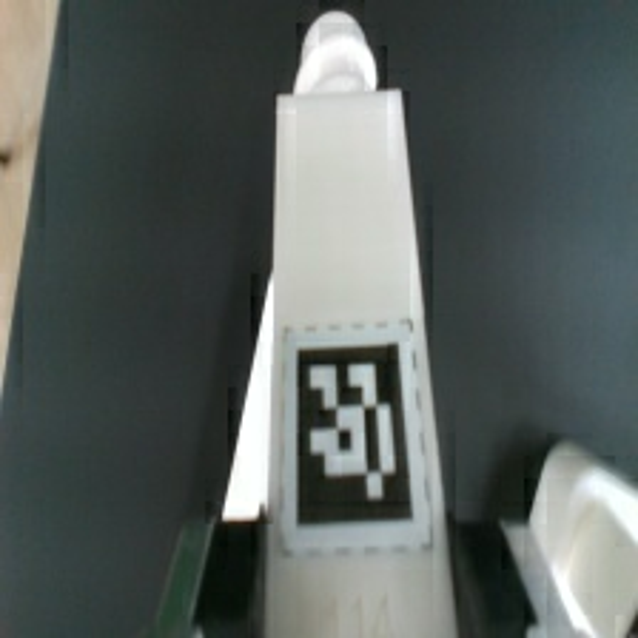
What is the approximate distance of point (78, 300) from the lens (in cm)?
25.8

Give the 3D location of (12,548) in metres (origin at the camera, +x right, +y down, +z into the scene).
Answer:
(-0.185, 0.079, 0.268)

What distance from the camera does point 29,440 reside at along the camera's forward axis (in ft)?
0.864

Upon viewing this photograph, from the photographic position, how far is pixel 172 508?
26.2 cm

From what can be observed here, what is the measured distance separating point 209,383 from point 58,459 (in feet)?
0.305

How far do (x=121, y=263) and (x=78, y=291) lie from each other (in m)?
0.027

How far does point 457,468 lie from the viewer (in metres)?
0.255

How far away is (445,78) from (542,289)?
0.084 meters

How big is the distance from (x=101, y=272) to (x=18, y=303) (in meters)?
0.050

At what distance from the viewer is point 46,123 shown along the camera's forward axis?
0.831 ft

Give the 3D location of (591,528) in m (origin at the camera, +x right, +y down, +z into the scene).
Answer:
(0.133, 0.060, 0.224)

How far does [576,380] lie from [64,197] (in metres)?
0.292

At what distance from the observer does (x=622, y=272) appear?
0.245 meters

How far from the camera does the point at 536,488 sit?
0.833 ft

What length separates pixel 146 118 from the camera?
0.251 m

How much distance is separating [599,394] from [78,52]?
1.008 ft

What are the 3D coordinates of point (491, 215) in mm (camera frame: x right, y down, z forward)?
(92, -30, 247)

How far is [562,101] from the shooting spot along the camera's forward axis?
24.2 cm
